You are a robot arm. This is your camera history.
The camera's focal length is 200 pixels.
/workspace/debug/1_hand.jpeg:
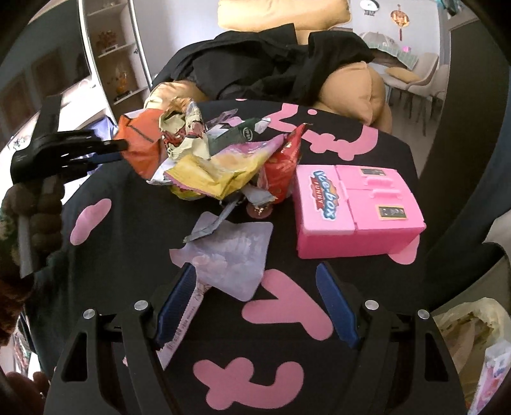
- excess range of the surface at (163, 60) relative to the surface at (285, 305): 1265 millimetres
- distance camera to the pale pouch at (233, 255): 160 millimetres
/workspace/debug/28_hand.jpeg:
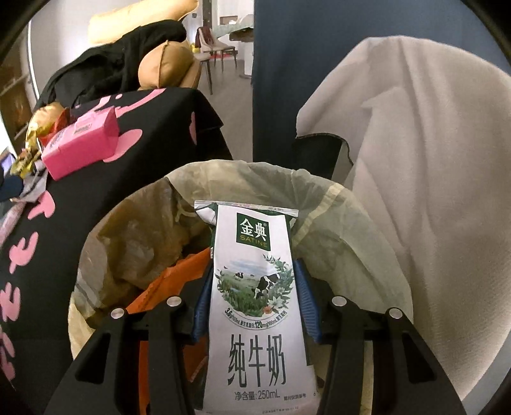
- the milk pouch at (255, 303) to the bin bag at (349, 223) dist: 84 millimetres
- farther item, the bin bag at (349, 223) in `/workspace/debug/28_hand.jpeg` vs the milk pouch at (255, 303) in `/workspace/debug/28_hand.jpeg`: the bin bag
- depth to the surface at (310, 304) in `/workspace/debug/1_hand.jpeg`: 136 millimetres
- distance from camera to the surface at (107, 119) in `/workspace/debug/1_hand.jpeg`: 1131 millimetres
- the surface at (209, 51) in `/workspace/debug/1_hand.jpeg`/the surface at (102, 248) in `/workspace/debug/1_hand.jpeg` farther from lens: the surface at (209, 51) in `/workspace/debug/1_hand.jpeg`
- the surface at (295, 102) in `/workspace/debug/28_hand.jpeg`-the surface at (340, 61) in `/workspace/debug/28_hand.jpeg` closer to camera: the surface at (340, 61) in `/workspace/debug/28_hand.jpeg`
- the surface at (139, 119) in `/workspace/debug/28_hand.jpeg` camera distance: 250 millimetres
